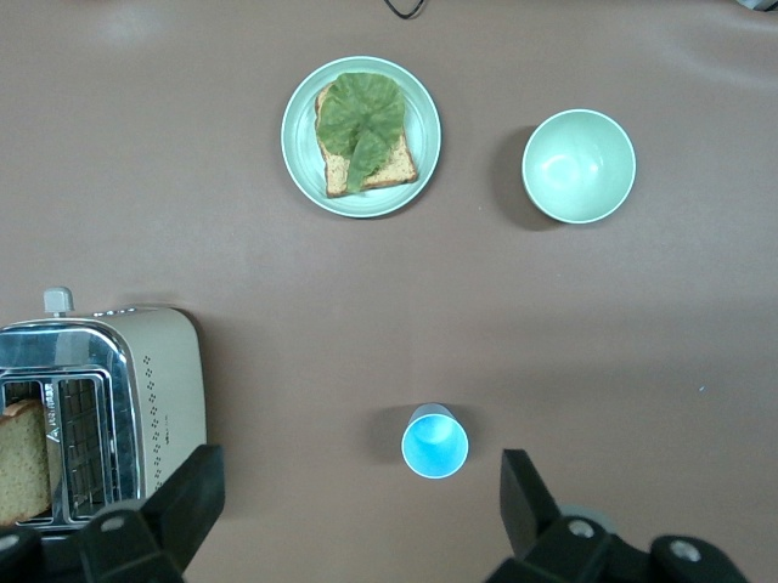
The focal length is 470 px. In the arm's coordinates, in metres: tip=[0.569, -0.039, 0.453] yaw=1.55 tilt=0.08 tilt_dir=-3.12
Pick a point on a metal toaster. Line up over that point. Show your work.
Metal toaster: at (105, 407)
Going straight down, the gripper lands at: (387, 339)
Gap right in the image: about -0.269 m
Gap up in the image: about -0.044 m
Image right, in the arm's axes = (cos(yaw), sin(yaw)) = (cos(1.55), sin(1.55)) = (0.021, 1.000)
Image up, in the arm's axes = (-sin(yaw), cos(yaw)) = (-1.000, 0.021)
Move = gap right * image right + gap up * image up = -0.269 * (0.021, 1.000) + (-0.044) * (-1.000, 0.021) = (0.038, -0.270) m
Goal = tip + move = (0.569, -0.039) + (0.038, -0.270) = (0.607, -0.309) m
Length of the move = sqrt(0.038^2 + (-0.270)^2) = 0.273 m
Lined up before the move (within 0.02 m)? 0.273 >= 0.02, so no
